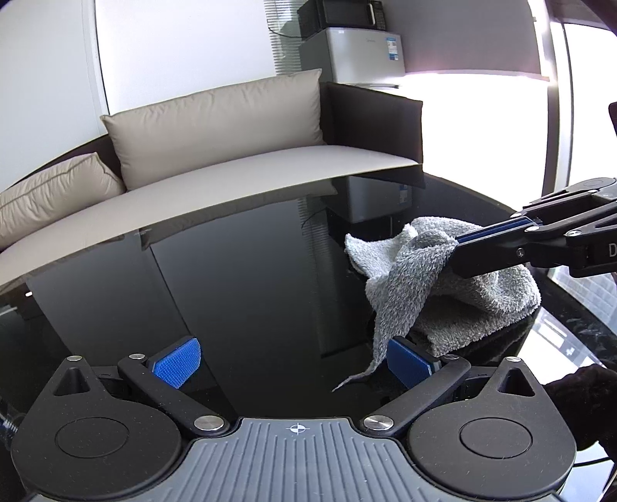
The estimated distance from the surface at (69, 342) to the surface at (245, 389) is 22.2 centimeters.
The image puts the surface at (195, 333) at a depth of 23.1 centimeters.
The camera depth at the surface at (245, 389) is 17.8 centimeters.
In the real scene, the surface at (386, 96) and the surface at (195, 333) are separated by 97.2 centimeters, point to point.
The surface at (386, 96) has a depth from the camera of 82.6 centimeters.
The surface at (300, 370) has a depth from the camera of 18.4 centimeters.
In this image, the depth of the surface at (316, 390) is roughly 16.8 centimeters.
